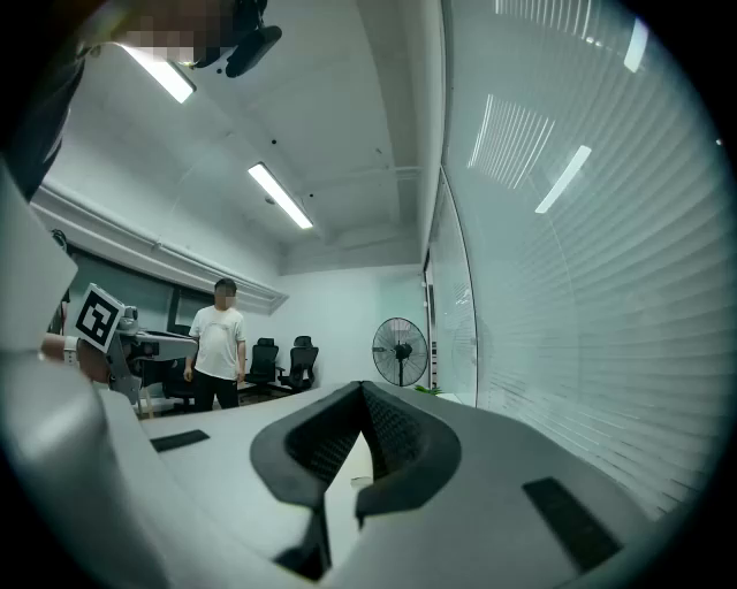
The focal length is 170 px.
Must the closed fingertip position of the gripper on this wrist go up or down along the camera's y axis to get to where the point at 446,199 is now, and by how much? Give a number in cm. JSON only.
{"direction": "up", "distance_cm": 78.5}

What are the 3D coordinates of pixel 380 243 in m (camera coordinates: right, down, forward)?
(0.285, -0.998, 3.371)

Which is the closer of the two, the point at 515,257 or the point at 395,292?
the point at 515,257

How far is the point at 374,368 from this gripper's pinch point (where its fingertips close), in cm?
292.7

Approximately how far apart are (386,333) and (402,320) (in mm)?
265

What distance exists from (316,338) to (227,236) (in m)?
2.47

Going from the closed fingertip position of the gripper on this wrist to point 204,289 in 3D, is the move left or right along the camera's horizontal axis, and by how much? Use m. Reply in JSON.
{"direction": "left", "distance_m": 2.575}

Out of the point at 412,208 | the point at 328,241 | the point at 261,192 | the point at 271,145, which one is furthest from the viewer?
the point at 328,241

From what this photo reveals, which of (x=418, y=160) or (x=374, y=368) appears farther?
(x=374, y=368)

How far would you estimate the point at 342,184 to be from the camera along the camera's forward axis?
2324 millimetres

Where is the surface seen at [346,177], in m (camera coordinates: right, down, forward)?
(-0.285, -1.639, 2.184)

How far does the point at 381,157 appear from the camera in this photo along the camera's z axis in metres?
1.99

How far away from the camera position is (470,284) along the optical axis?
809 millimetres

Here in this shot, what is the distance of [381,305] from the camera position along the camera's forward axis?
9.912ft

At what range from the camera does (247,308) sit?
3023 millimetres

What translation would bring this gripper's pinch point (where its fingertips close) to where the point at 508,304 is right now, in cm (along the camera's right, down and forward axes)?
(48.8, -1.6, 38.5)

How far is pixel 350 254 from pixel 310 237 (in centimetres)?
111.0

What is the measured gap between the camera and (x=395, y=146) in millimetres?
1888

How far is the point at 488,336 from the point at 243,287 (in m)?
3.62

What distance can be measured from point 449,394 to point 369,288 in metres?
2.34

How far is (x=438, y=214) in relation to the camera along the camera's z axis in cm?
155.7

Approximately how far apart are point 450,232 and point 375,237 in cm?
242.8

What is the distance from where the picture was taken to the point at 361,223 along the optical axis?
347.2cm

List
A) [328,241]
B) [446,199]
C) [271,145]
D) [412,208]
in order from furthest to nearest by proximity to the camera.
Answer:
1. [328,241]
2. [412,208]
3. [271,145]
4. [446,199]

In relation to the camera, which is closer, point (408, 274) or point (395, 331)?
point (395, 331)

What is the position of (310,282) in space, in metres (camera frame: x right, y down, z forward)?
(-1.157, -0.227, 3.498)

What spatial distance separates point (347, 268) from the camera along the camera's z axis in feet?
11.09
